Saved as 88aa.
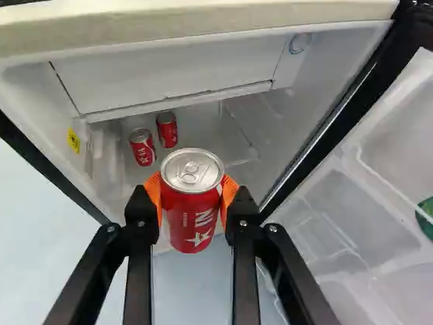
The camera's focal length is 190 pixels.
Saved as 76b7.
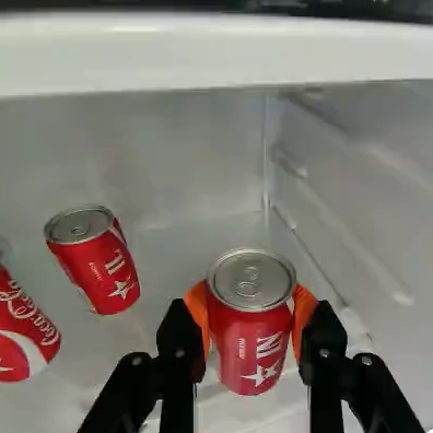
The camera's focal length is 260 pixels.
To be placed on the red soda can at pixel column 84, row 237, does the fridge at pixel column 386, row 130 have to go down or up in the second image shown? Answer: down
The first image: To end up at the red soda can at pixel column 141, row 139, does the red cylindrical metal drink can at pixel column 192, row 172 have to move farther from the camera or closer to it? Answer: farther
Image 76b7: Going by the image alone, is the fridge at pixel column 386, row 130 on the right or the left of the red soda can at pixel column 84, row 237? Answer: right
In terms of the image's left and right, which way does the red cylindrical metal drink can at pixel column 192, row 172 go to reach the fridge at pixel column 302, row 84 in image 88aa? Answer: right
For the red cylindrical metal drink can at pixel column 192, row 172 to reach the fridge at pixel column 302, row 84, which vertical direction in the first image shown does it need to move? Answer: up
